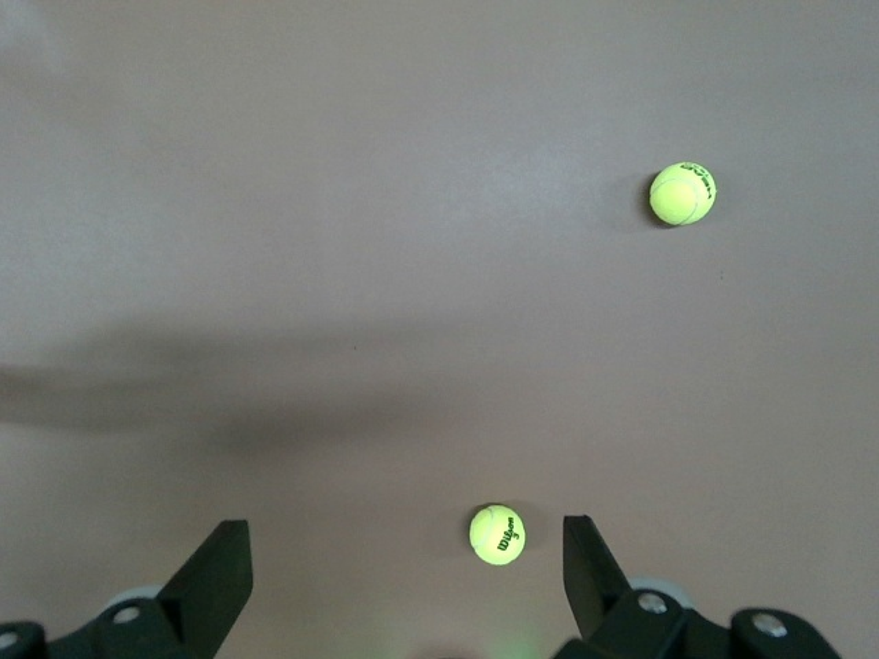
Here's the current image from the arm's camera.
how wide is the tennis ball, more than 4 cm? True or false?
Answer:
True
